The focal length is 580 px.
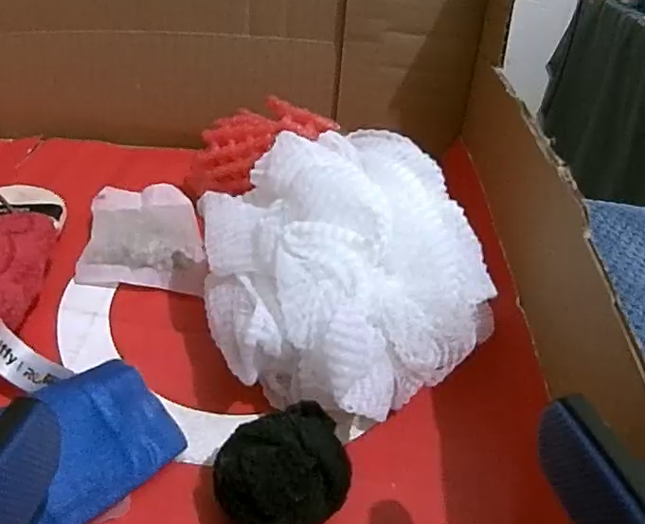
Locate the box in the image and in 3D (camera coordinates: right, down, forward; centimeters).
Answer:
[570,233], at (7.1, -0.8, 15.5)

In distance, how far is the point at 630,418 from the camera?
11.1cm

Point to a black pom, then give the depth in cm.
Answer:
[281, 472], 13.3 cm

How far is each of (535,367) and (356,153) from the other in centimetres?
8.6

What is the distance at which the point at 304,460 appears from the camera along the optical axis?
13.7cm

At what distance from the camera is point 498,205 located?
0.742 feet

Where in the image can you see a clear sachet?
(149, 243)

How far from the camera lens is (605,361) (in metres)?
0.13

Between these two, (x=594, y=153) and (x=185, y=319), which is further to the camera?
(x=594, y=153)

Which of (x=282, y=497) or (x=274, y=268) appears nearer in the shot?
(x=282, y=497)

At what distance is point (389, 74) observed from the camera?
0.28 m

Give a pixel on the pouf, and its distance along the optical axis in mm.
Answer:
(341, 261), 156 mm

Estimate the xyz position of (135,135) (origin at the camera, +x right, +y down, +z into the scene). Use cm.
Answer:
(-10.5, -7.1, 31.1)

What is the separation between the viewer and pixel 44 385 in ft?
0.53

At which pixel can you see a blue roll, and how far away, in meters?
(107, 435), 0.149 meters

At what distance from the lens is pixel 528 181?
0.629 ft

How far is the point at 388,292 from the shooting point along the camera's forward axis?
15.4 cm

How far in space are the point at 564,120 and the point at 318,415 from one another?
110.7 cm

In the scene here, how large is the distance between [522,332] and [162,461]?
119 millimetres

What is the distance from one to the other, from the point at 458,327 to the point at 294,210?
5.7 centimetres

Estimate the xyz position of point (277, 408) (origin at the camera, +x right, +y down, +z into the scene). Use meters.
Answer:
(-0.014, 0.046, 0.179)

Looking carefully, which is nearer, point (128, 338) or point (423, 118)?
point (128, 338)
